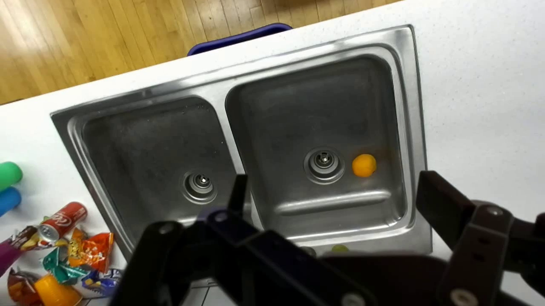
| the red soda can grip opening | 2.2 in. |
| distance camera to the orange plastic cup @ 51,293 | 35.7 in. |
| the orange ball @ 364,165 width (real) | 2.4 in. |
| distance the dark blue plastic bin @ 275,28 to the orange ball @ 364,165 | 19.3 in. |
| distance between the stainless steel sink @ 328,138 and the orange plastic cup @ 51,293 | 36.0 in. |
